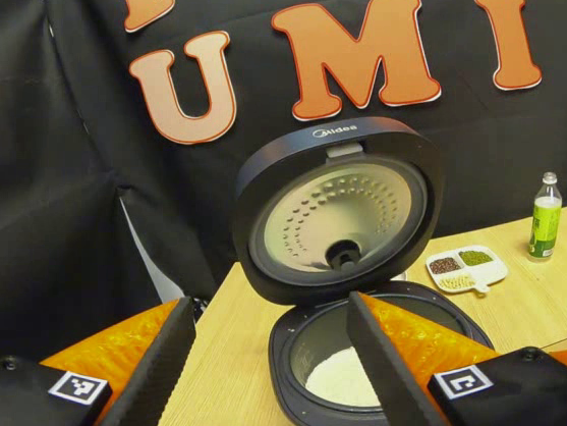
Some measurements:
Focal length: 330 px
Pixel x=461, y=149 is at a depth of 28 in.
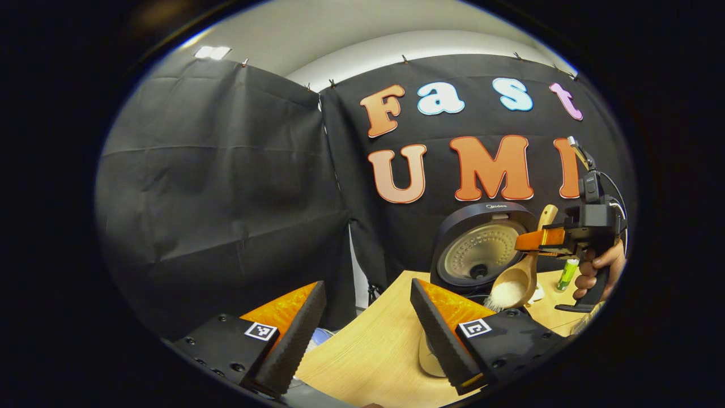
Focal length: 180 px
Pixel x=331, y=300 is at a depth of 39 in.
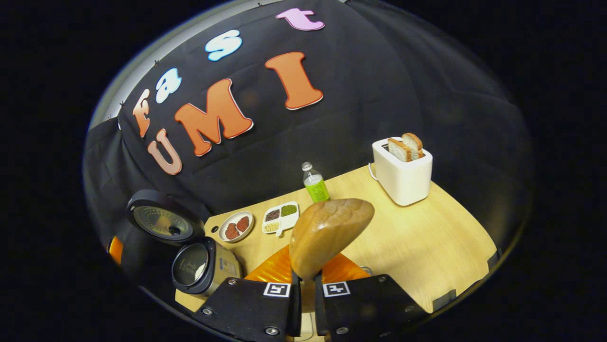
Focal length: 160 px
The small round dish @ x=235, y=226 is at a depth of 23 in.
